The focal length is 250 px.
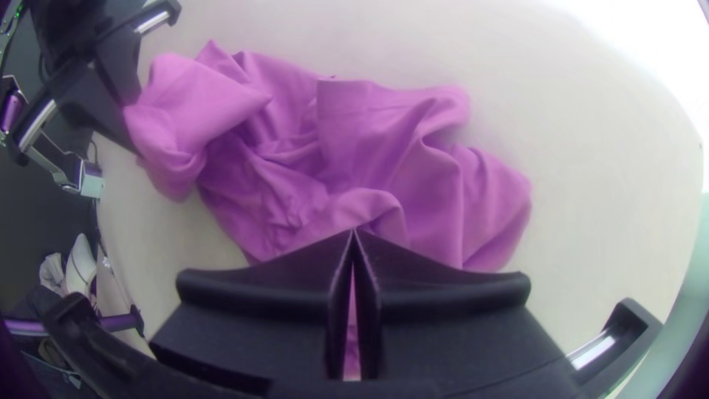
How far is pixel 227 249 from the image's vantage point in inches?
8.59

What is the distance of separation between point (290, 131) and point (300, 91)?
37 millimetres

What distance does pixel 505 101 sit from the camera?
17.2 centimetres

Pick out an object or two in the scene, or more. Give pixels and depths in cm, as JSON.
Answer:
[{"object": "crumpled cloth", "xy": [391, 141], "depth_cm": 16.2}]

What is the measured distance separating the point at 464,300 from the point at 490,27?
240 millimetres

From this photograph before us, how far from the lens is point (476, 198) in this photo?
13.5cm

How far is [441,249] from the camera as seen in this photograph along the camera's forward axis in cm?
12.8

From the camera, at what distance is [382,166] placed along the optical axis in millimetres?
164

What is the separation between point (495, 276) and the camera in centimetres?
4.2

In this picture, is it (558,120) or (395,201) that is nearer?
(395,201)

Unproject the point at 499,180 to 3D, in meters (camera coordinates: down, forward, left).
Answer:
(0.007, 0.135, -0.087)

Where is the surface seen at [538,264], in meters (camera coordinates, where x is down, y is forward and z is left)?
(0.071, 0.143, -0.136)

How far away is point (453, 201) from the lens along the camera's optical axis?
0.443ft

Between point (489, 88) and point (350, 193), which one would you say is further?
point (489, 88)

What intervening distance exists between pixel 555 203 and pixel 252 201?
0.770 ft

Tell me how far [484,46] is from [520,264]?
182 millimetres

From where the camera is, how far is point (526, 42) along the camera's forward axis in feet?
0.567

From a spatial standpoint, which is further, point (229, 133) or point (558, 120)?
point (229, 133)
